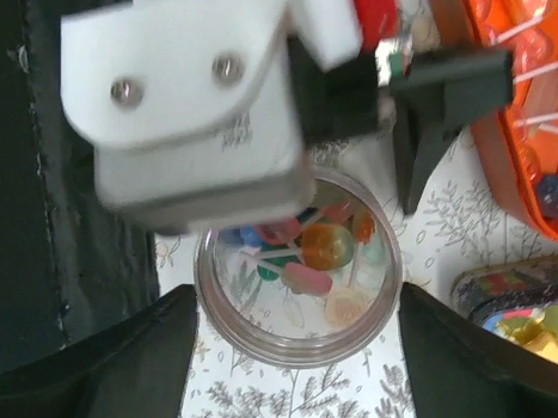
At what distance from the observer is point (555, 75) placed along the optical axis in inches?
8.75

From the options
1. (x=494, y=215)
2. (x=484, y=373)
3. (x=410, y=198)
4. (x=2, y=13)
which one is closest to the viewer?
(x=484, y=373)

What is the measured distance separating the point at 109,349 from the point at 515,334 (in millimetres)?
228

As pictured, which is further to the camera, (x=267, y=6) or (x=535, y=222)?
(x=535, y=222)

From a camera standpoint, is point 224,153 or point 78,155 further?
point 78,155

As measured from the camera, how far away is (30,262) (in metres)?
0.300

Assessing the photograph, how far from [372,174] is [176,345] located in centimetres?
16.3

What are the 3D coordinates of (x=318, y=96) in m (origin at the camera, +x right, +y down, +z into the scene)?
(0.007, -0.020, 0.083)

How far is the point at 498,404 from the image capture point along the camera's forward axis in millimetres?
69

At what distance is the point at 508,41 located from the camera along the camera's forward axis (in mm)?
224

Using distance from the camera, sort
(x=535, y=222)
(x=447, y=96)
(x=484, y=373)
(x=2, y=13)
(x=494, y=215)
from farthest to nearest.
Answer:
(x=2, y=13) > (x=494, y=215) > (x=535, y=222) > (x=447, y=96) > (x=484, y=373)

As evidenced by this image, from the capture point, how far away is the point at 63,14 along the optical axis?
0.270m

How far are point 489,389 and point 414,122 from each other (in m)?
0.127

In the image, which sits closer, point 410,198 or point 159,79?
point 159,79

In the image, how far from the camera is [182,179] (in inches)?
3.36

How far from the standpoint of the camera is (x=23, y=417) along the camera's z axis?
56mm

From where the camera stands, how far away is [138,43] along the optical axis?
0.093 m

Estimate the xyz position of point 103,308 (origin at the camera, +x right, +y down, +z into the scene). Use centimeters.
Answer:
(-11.1, 6.4, 30.0)

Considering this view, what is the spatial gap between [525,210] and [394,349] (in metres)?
0.115

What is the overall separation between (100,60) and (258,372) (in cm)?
23.3

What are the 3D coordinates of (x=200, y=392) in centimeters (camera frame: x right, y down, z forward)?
(-5.0, 11.7, 29.6)

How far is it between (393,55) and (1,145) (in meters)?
0.252

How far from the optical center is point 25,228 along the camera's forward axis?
29.7cm
